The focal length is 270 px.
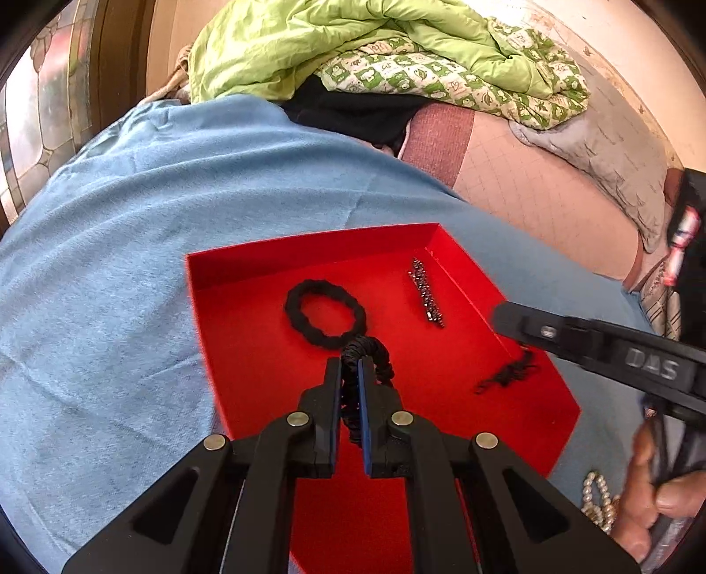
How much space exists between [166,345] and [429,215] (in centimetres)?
33.2

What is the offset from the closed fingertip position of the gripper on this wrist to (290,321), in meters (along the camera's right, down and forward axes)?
(-0.038, -0.018, 0.040)

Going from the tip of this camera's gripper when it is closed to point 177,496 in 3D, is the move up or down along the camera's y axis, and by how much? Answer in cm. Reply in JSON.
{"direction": "down", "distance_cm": 1.8}

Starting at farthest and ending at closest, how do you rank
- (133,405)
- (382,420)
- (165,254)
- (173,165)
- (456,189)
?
1. (456,189)
2. (173,165)
3. (165,254)
4. (133,405)
5. (382,420)

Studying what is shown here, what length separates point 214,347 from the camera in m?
0.149

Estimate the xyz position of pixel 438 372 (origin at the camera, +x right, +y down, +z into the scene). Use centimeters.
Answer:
(6.5, 5.7, 18.8)

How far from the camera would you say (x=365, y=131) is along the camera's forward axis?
448 millimetres

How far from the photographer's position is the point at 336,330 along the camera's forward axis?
0.185m

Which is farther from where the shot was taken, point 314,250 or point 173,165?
point 173,165

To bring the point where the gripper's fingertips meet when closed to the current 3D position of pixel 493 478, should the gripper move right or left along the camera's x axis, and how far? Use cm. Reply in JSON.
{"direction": "right", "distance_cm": 3.6}

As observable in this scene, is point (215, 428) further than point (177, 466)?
Yes

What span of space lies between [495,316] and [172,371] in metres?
0.190

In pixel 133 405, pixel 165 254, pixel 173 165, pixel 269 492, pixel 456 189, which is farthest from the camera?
pixel 456 189

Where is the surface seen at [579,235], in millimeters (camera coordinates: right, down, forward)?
(527, -137, 449)

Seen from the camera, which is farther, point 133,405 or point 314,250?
point 314,250

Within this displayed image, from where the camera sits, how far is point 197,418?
120 millimetres

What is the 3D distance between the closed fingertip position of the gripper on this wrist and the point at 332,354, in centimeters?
4.3

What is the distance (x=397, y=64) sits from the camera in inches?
13.50

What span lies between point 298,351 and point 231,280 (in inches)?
2.77

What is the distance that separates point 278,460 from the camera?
61 millimetres

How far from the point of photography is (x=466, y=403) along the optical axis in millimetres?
176

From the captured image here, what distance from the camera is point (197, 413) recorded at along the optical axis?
12.2 centimetres

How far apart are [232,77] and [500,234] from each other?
52.2 centimetres

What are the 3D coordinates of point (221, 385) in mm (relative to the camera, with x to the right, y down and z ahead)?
(-74, 52, 137)

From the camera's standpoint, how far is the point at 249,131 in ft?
0.999

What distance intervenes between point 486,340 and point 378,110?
0.444 m

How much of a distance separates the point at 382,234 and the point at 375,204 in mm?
94
